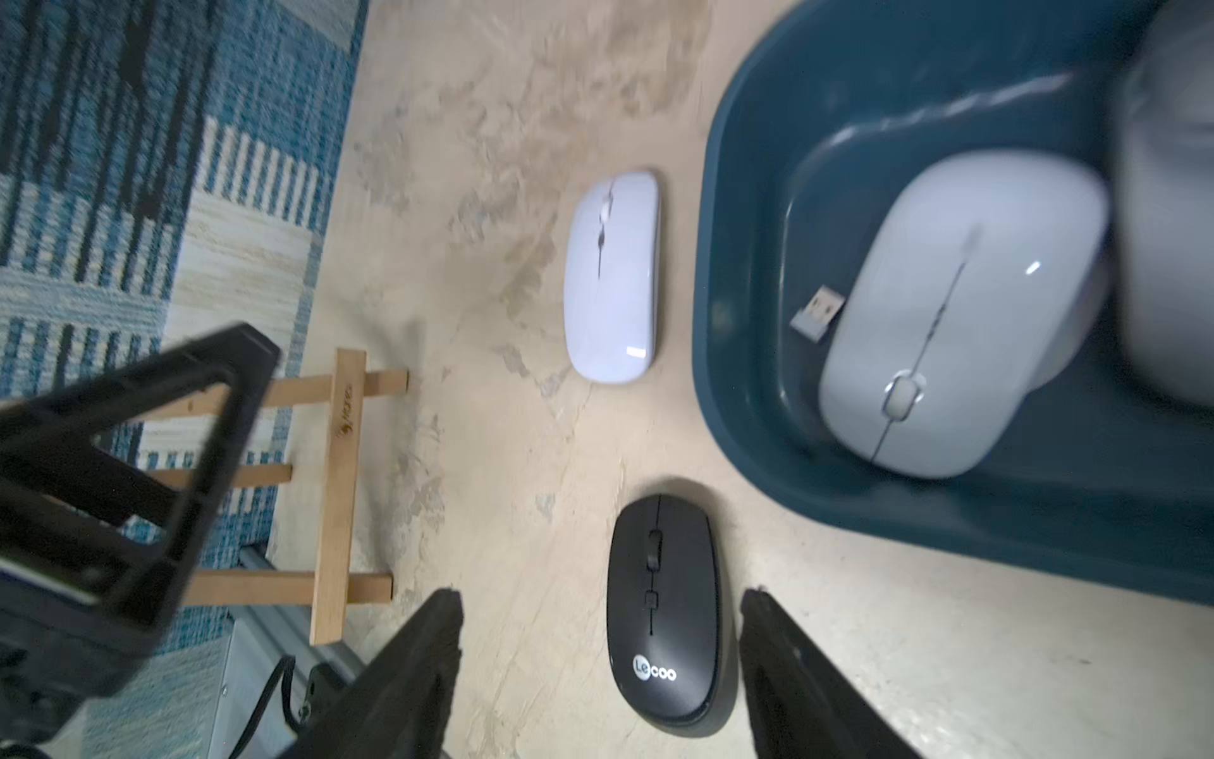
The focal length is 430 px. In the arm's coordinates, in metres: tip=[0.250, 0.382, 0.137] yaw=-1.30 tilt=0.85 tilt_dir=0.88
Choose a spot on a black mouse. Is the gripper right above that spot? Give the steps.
Black mouse: at (672, 649)
Going straight down, the gripper lands at: (751, 541)
Offset right in the picture ≈ -0.029 m
Offset up in the picture ≈ -0.041 m
Picture right, in the arm's axes = (cos(yaw), sin(yaw)) = (cos(-1.30), sin(-1.30)) = (0.267, -0.964)
Picture up, in the arm's axes = (-sin(yaw), cos(yaw)) = (0.964, 0.267)
Move = offset right × picture right + offset up × picture up = -0.029 × (0.267, -0.964) + (-0.041) × (0.964, 0.267) = (-0.047, 0.017) m
Target = tip + move = (0.250, 0.382) + (-0.047, 0.017) = (0.203, 0.399) m
Distance to move = √((-0.047)² + 0.017²) = 0.050 m
Lined up (within 0.02 m)? 0.050 ≥ 0.02, so no
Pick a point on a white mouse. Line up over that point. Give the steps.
White mouse: at (988, 241)
Going straight down, the gripper lands at: (751, 541)
Offset right in the picture ≈ 0.091 m
Offset up in the picture ≈ 0.100 m
Picture right, in the arm's axes = (cos(yaw), sin(yaw)) = (cos(-1.30), sin(-1.30)) = (0.267, -0.964)
Picture up, in the arm's axes = (-sin(yaw), cos(yaw)) = (0.964, 0.267)
Move = offset right × picture right + offset up × picture up = 0.091 × (0.267, -0.964) + 0.100 × (0.964, 0.267) = (0.121, -0.061) m
Target = tip + move = (0.250, 0.382) + (0.121, -0.061) = (0.371, 0.321) m
Distance to move = √(0.121² + (-0.061)²) = 0.136 m
Lined up before moving (within 0.02 m)? 0.136 ≥ 0.02, so no
